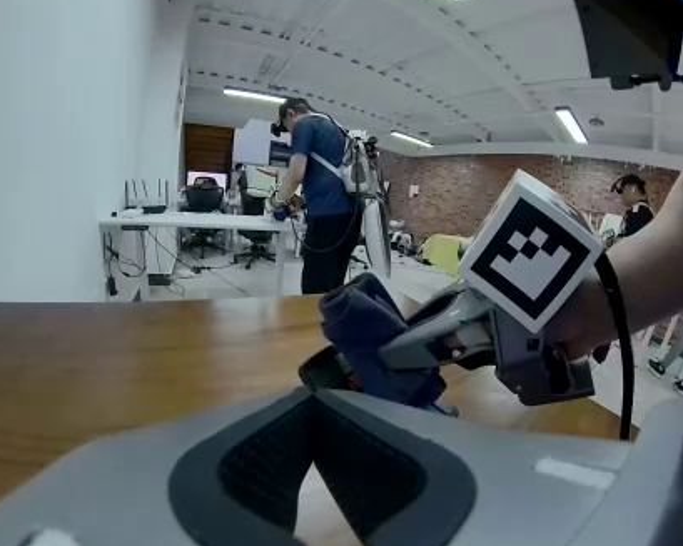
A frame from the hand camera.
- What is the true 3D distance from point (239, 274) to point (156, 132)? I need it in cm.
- 141.0 cm
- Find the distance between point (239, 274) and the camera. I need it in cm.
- 225.9 cm
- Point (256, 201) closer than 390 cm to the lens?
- yes
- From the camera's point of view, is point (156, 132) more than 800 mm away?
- yes
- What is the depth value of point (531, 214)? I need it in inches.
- 4.9 in
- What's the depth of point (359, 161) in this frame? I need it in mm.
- 1143 mm
